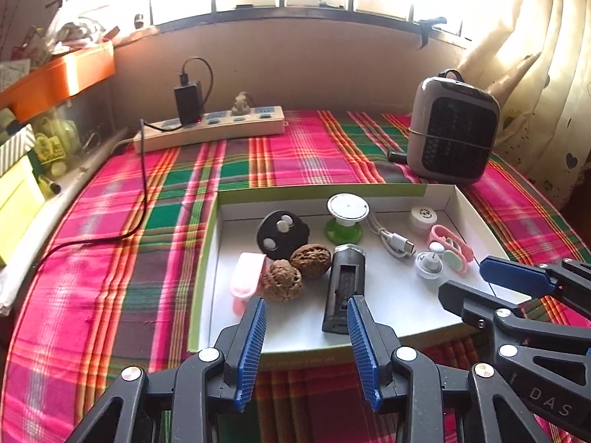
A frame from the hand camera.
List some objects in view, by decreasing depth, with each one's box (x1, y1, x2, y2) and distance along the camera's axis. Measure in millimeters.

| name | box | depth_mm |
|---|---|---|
| white power strip | [133, 106, 284, 153] | 380 |
| black power adapter | [174, 57, 213, 126] | 355 |
| small white round object | [410, 205, 438, 237] | 230 |
| white USB cable | [366, 212, 415, 258] | 216 |
| small white round object | [327, 193, 370, 227] | 214 |
| black round object | [257, 210, 310, 260] | 208 |
| small white round object | [414, 251, 443, 279] | 196 |
| white cardboard tray | [188, 184, 527, 369] | 193 |
| black plastic device | [322, 244, 365, 334] | 178 |
| small white round object | [395, 346, 417, 361] | 76 |
| small white round object | [198, 347, 220, 362] | 76 |
| small white round object | [499, 344, 518, 357] | 73 |
| small white round object | [474, 363, 494, 378] | 62 |
| small white round object | [121, 366, 142, 382] | 62 |

